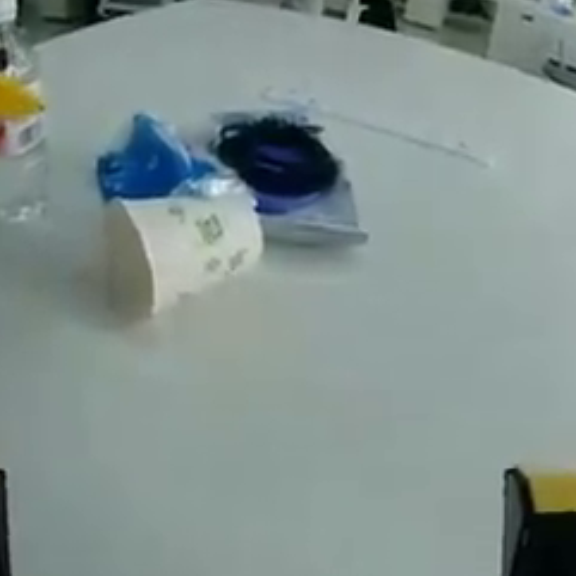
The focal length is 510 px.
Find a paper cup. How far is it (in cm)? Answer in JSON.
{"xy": [178, 244], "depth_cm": 28.8}
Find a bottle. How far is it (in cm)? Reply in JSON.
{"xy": [8, 146], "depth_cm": 32.3}
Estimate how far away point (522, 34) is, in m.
2.486
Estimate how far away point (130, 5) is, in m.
2.365
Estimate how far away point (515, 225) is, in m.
0.431
